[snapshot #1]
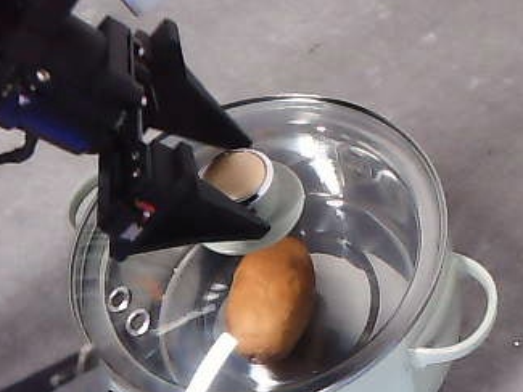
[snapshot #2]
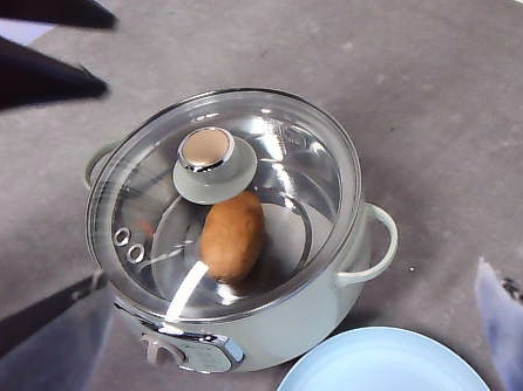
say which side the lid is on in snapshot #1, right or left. right
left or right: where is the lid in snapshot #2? left
